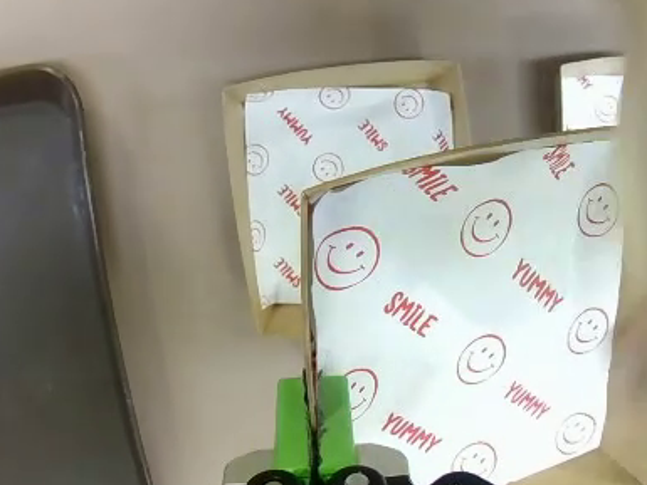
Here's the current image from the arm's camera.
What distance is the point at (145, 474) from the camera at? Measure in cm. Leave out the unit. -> 38.9
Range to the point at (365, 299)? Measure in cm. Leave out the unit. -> 15.2
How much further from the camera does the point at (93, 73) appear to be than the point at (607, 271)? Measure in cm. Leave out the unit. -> 16.7
